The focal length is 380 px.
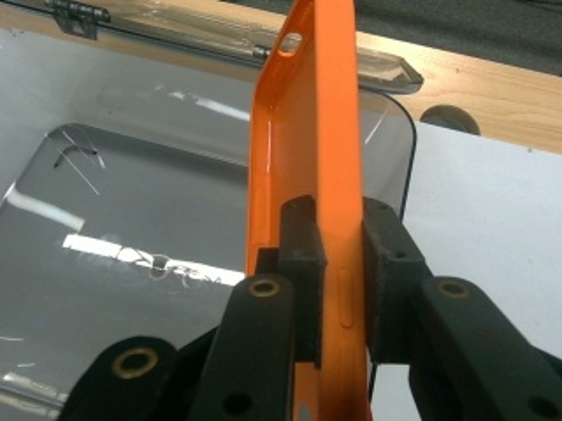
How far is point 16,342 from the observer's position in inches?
8.51

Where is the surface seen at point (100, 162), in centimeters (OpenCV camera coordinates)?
(-12.0, -3.2, 26.1)

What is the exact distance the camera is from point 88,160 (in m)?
0.261

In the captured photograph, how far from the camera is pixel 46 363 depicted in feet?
0.696

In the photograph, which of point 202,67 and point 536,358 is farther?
point 202,67

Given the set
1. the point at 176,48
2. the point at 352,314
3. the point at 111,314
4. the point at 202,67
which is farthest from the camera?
the point at 202,67

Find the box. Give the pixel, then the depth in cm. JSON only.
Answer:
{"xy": [102, 218], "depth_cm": 24.5}

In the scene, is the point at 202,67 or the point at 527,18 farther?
the point at 527,18

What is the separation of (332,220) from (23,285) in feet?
0.715

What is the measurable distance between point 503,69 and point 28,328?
1.324 feet

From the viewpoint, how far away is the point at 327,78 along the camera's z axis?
0.321 ft

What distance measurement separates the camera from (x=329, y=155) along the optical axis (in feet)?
0.304

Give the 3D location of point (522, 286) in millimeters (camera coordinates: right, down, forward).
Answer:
(152, 48, 232)

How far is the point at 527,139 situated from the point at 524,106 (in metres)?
0.034

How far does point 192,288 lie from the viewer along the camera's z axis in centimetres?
22.9

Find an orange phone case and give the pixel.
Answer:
[313, 158]

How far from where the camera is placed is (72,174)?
0.842ft

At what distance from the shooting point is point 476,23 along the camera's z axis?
125.0cm

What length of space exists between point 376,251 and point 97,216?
0.217 meters
